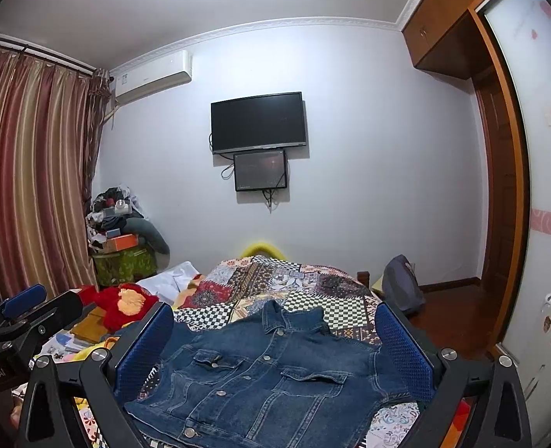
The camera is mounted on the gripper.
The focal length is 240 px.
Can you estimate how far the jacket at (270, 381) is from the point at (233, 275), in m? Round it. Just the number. 0.7
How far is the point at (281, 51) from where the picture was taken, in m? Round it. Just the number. 1.7
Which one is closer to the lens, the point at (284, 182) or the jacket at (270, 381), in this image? jacket at (270, 381)
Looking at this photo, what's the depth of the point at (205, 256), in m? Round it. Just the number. 2.0
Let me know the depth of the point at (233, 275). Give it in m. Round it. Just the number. 1.1
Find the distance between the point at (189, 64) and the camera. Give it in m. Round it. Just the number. 1.7
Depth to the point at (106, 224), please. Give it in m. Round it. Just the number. 1.6
